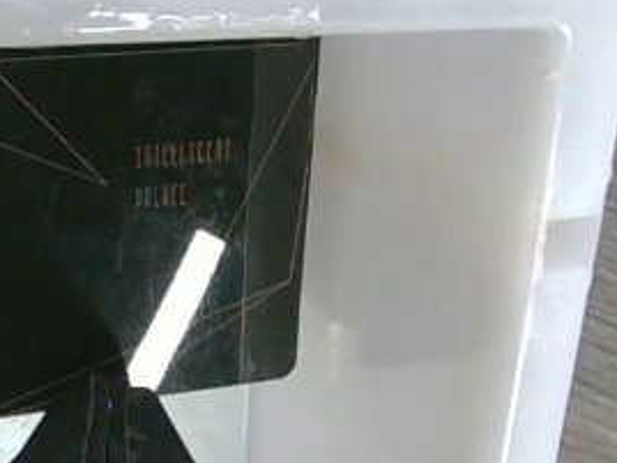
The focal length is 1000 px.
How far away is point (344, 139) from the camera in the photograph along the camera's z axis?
154 millimetres

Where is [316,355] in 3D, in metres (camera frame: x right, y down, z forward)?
(0.001, 0.021, 0.173)

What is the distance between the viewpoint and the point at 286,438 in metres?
0.190

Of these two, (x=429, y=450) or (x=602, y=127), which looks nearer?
(x=602, y=127)

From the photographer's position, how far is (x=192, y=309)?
149 millimetres

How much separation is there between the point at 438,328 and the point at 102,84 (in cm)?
5.5

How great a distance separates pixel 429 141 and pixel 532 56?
2.2cm

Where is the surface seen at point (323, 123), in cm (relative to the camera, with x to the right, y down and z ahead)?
(0.2, -1.7, 15.8)

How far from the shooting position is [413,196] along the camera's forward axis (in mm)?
140

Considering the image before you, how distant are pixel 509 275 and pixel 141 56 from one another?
0.177 feet

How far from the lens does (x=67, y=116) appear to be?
5.08 inches

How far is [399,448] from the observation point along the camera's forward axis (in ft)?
0.496

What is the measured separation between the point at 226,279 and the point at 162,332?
0.041 feet

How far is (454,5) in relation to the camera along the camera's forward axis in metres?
0.108

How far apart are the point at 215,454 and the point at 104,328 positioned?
2.78 inches

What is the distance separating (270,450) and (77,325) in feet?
0.222

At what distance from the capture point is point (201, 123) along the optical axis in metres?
0.138

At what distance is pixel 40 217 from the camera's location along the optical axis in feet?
0.434

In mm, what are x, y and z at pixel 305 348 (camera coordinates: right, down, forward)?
(-1, 21, 177)
